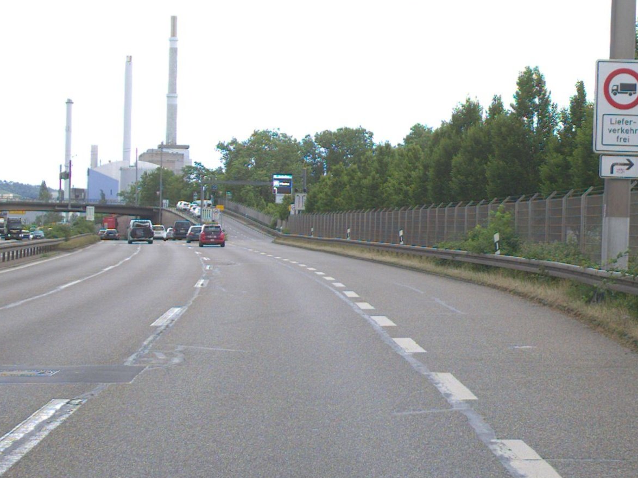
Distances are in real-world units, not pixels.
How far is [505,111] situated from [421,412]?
5937 centimetres

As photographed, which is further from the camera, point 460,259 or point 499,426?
point 460,259

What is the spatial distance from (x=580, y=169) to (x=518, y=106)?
661 inches

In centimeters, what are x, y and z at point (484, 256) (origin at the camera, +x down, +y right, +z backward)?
(51, 480, -5384)

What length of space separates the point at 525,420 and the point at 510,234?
36.8 m

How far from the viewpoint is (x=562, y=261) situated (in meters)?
40.0

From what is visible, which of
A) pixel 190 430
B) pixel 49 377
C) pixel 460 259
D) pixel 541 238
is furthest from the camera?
pixel 460 259

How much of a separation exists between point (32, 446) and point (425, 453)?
106 inches

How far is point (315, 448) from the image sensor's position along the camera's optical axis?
12.6m

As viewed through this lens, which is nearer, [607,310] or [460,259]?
[607,310]

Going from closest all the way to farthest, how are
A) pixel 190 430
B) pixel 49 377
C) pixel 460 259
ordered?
pixel 190 430 < pixel 49 377 < pixel 460 259

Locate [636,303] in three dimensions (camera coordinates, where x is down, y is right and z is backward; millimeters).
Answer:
(918, 4528, -26464)

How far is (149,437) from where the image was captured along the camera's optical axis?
43.8 feet

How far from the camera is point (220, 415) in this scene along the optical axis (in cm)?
1474

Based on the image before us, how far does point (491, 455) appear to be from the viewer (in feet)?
40.1

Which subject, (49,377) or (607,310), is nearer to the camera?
(49,377)

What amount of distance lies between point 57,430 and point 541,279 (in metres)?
31.0

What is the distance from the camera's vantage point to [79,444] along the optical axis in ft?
42.3

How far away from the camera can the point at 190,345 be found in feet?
76.8

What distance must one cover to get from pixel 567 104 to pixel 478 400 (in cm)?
5079

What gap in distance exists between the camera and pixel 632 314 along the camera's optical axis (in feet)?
93.1

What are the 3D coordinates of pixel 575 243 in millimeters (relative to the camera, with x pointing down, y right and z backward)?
(98, 5672, -40992)

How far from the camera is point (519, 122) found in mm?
65636
